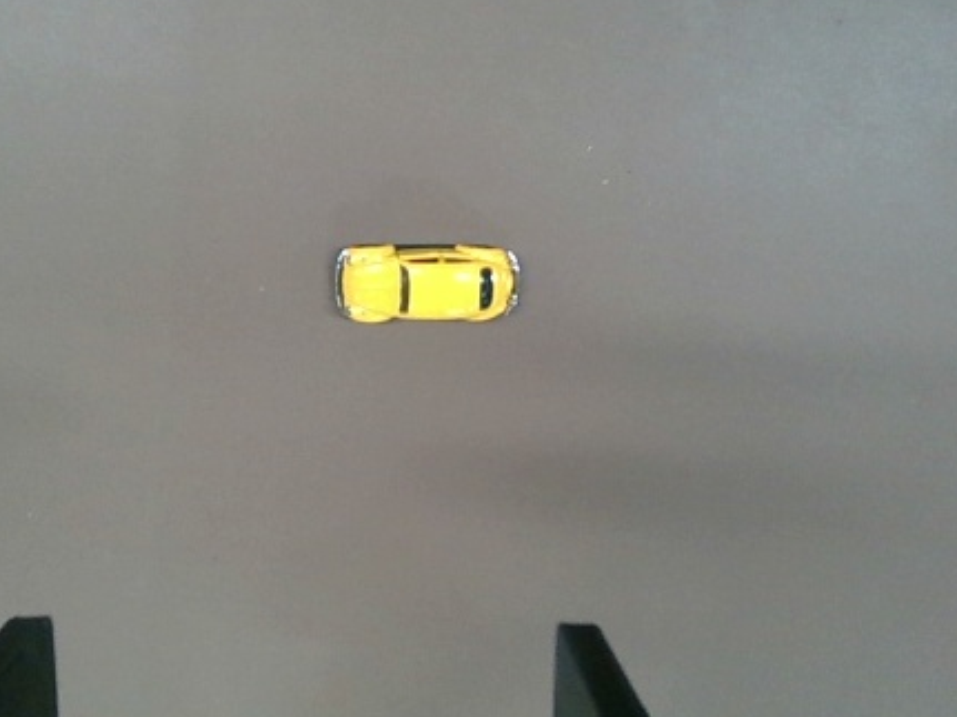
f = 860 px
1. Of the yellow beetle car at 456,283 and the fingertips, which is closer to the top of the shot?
the yellow beetle car at 456,283
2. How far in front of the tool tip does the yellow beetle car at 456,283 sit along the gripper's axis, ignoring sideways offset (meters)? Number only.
0.354
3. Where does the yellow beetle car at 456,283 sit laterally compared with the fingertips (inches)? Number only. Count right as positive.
2.6
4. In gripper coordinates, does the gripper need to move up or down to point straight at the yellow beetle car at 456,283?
up
